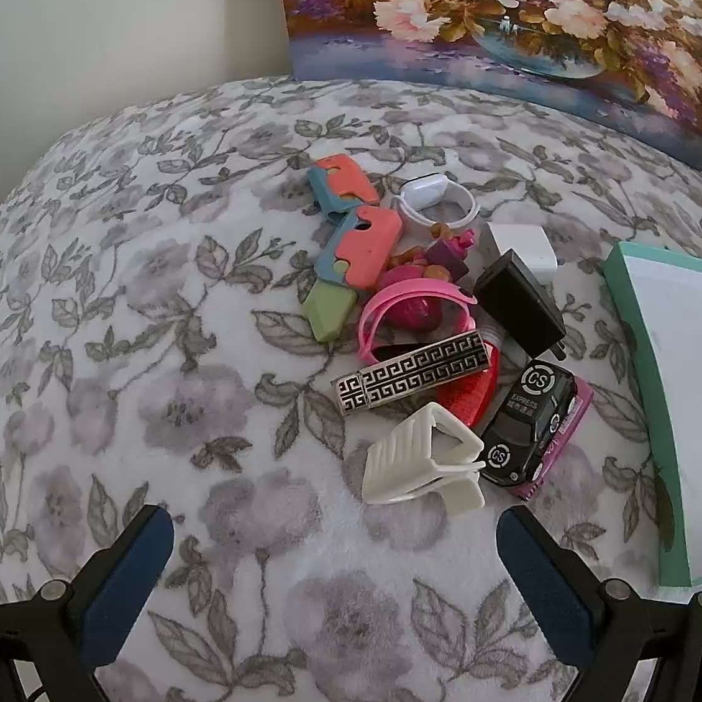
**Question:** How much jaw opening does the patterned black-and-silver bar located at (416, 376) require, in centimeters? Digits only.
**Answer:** 2.0

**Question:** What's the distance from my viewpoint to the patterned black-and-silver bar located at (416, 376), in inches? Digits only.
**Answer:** 7.2

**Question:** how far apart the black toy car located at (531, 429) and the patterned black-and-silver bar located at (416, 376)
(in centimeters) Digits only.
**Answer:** 6.2

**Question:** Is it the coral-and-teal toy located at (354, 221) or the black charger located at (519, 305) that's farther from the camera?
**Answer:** coral-and-teal toy

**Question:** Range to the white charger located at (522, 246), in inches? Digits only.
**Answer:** 8.1

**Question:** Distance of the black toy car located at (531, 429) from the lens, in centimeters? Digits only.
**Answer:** 16.3

